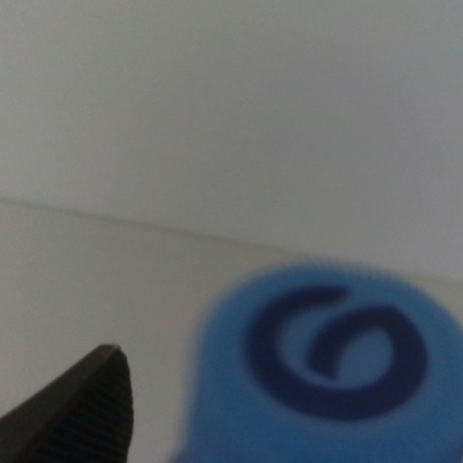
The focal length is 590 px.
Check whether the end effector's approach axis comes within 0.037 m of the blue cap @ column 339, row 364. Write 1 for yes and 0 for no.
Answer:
0
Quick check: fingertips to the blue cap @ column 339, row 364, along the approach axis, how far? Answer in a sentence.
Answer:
Along where the gripper points, the separation between its tips and the blue cap @ column 339, row 364 is 5.6 in.
